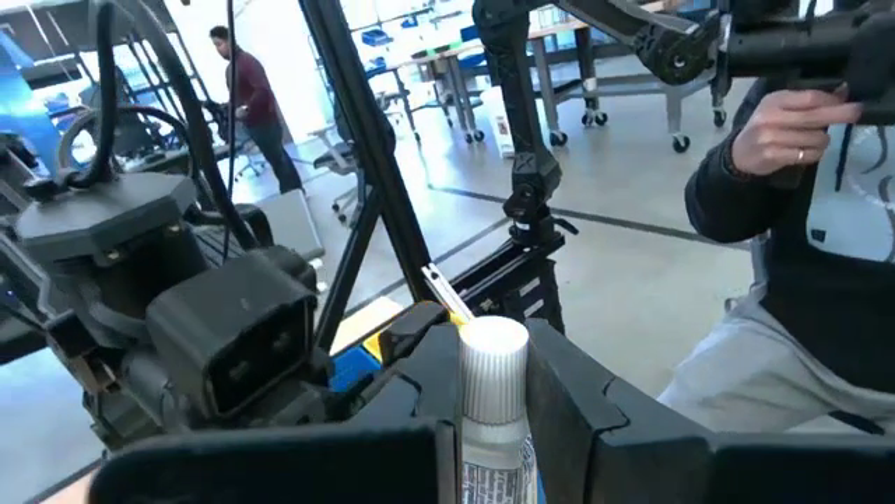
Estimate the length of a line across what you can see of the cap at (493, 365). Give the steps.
Actual size ≈ 2.3 cm
Endpoints: (493, 317), (493, 423)
Size in the image = 423 − 317 = 106 px
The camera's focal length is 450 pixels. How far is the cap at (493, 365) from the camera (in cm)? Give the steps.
Distance = focal length × actual size / size in the image = 450 × 2.3 / 106 = 9.8 cm
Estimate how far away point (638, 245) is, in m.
2.235
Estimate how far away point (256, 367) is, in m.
0.167
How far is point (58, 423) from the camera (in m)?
2.279
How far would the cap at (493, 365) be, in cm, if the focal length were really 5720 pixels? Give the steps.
Distance = focal length × actual size / size in the image = 5720 × 2.3 / 106 = 124.1 cm
